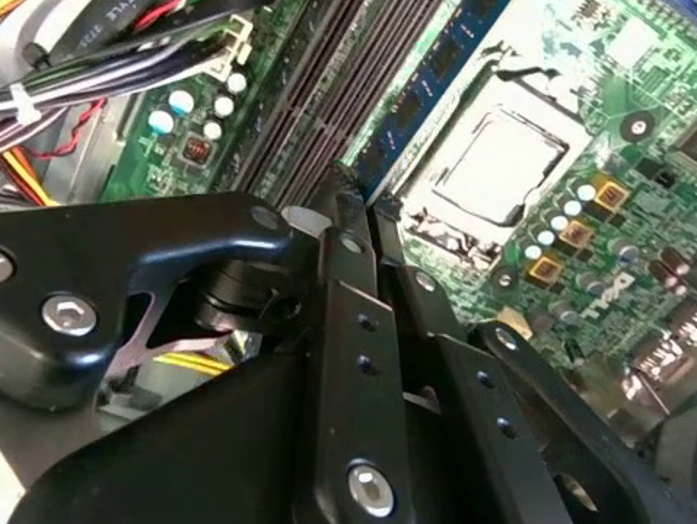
Could you estimate how far point 395,505 is from the camera? Answer in a sentence. The distance between the camera and point 395,505 comes out to 6.4 centimetres.
Length of the straight line joining point 395,505 and the socket at pixel 500,167? Answer in a sentence. Measured point to point, point 395,505 and the socket at pixel 500,167 are 16.2 centimetres apart.
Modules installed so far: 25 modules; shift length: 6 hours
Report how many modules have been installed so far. 25 modules
Tell me the distance from the viewpoint to the socket at pixel 500,167. Answer in a sentence. The image puts the socket at pixel 500,167 at a depth of 20.7 centimetres.
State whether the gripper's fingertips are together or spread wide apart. The gripper's fingertips are close together.
Calculate the distance from point 403,264 to point 416,435. Tell me briefly. Straight-line distance, point 403,264 to point 416,435: 5.1 centimetres.
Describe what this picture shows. A black robotic gripper reaches into an open computer, with its fingertips near a memory module on a green circuit board and bundles of coloured wires at the left.
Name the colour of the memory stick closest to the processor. Blue
